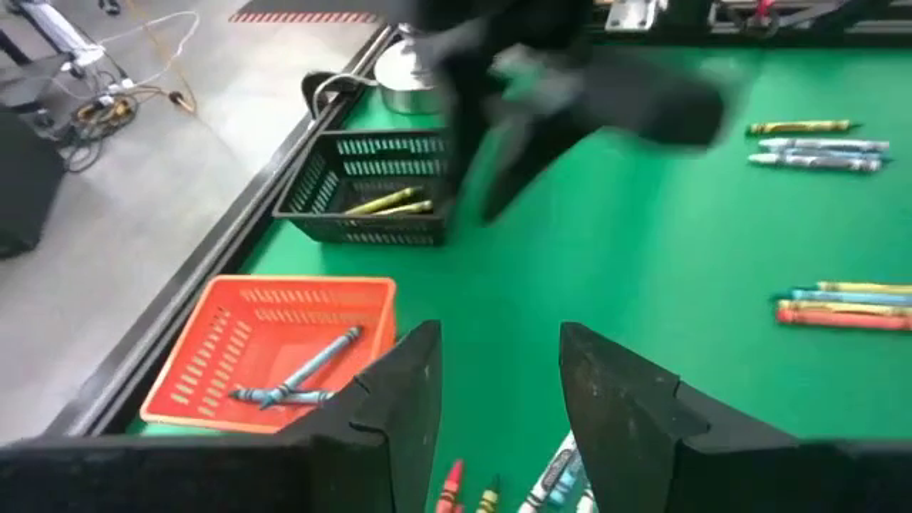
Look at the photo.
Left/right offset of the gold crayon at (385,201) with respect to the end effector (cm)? From here, 8.4 cm to the left.
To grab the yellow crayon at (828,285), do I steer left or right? Right, judging by the image.
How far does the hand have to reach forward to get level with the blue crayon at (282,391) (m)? Still 0.190 m.
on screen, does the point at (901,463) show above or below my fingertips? The point at (901,463) appears below the fingertips in the camera image.
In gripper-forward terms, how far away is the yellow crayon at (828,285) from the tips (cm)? Something like 20.3 cm.
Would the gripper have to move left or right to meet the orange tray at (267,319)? From what I can see, left.
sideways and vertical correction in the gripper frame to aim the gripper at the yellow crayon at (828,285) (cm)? Move 25.0 cm to the right and 7.2 cm down.
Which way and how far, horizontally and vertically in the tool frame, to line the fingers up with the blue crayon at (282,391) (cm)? In the gripper frame, pointing the fingers straight at the blue crayon at (282,391) calls for a shift of 14.2 cm to the left and 15.1 cm down.
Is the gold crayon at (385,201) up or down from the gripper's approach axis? In the tool frame, pointing straight at the gold crayon at (385,201) requires the gripper to move down.
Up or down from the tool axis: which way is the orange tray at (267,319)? In the tool frame, pointing straight at the orange tray at (267,319) requires the gripper to move down.
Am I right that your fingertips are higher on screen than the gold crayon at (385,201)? No.
